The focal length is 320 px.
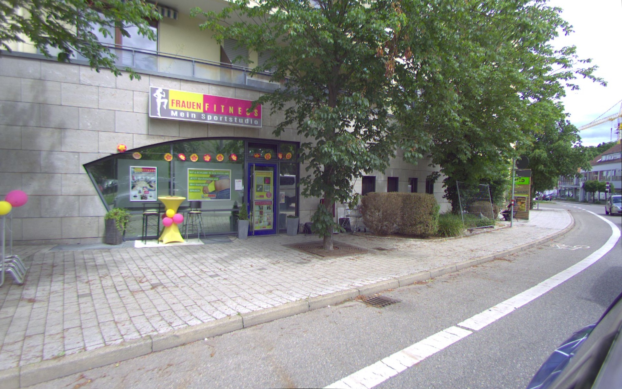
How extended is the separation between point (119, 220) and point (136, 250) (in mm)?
1086

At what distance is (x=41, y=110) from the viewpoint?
7.43 meters

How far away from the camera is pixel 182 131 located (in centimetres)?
870

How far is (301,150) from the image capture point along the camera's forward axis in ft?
28.6

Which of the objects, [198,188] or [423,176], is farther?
[423,176]

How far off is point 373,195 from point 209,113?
18.2ft

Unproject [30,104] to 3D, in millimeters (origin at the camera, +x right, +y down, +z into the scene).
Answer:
(-6315, -1896, 7365)

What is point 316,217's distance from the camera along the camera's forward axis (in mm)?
7730

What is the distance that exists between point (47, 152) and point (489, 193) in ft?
57.2

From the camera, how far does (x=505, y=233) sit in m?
12.1

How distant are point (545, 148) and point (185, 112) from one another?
3144 centimetres

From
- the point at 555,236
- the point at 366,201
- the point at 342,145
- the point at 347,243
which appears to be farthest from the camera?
the point at 555,236

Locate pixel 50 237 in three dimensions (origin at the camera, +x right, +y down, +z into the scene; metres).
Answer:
(-6.05, 1.06, 7.58)

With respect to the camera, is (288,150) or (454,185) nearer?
(288,150)

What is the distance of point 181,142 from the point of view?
8.88 metres

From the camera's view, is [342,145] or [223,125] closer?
[342,145]

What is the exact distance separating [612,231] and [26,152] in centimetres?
2042

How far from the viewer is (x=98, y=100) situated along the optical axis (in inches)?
309

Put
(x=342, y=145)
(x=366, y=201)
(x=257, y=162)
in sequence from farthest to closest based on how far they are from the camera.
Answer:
(x=366, y=201) > (x=257, y=162) > (x=342, y=145)

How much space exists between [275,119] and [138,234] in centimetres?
498

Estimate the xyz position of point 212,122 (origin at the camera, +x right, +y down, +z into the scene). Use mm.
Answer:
(-2647, -1833, 9011)

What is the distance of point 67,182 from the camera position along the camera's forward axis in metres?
7.66

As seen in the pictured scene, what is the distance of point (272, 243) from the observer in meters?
8.57
